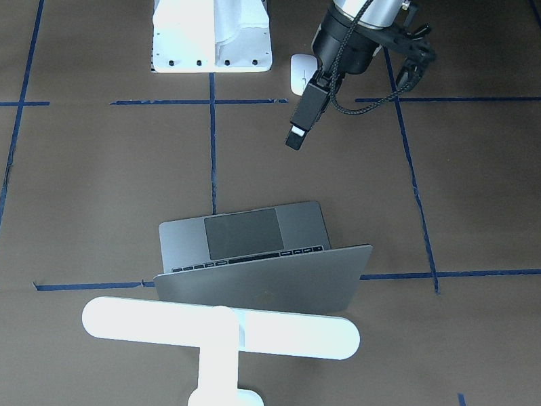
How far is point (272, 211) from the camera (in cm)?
88.7
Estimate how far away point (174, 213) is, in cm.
88.6
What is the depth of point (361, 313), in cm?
82.2
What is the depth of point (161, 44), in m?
1.043
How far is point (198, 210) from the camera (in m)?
0.891
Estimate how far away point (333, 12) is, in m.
0.530
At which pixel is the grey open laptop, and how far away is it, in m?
(285, 261), 0.641 m
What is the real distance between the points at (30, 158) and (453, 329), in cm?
85.2
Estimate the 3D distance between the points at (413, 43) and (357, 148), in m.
0.429
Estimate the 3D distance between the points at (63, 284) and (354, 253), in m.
0.504
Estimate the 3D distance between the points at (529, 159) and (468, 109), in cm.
16.3
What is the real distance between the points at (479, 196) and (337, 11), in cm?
57.0
